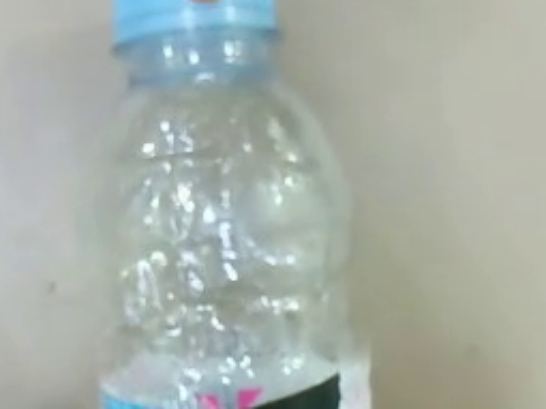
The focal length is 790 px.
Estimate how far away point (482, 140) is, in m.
0.184
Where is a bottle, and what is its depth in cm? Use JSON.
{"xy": [236, 397], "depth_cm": 13.0}
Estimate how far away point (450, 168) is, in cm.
18.3
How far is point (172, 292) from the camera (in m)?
0.137
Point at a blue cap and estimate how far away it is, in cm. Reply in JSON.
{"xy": [150, 7], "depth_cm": 13.5}
